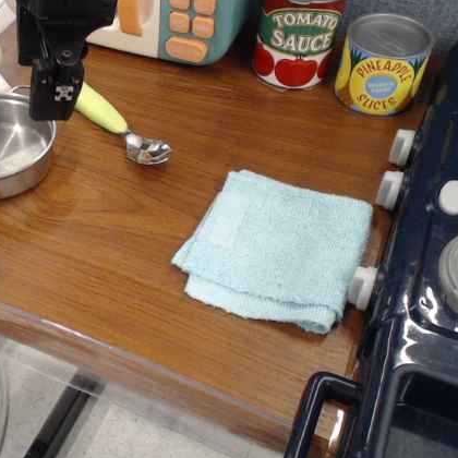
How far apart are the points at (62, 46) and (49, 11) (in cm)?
2.3
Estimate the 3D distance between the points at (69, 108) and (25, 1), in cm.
7.4
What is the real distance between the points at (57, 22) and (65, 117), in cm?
6.3
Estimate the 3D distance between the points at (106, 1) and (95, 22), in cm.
1.5
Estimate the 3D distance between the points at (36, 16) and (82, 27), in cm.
2.7
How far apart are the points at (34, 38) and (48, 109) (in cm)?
6.0
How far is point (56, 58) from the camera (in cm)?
36.8
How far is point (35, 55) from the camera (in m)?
0.455
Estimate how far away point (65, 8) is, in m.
0.380
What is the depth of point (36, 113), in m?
0.410
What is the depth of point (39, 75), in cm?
38.1
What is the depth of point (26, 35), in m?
0.440
